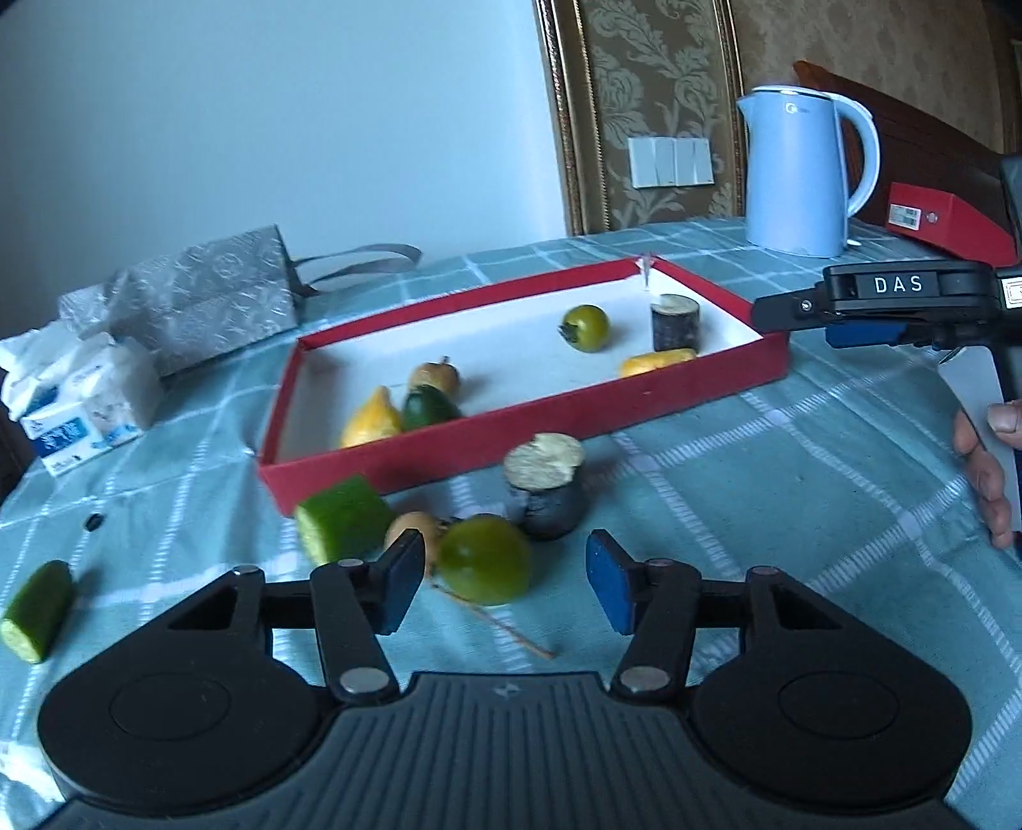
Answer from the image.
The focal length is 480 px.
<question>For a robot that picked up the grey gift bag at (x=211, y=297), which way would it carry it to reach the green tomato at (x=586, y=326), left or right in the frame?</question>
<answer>right</answer>
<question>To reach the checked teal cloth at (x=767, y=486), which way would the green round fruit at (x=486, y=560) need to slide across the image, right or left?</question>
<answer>right</answer>
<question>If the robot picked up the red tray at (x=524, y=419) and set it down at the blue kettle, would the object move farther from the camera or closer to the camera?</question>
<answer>farther</answer>
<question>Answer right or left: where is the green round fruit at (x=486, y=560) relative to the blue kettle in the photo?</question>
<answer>left</answer>
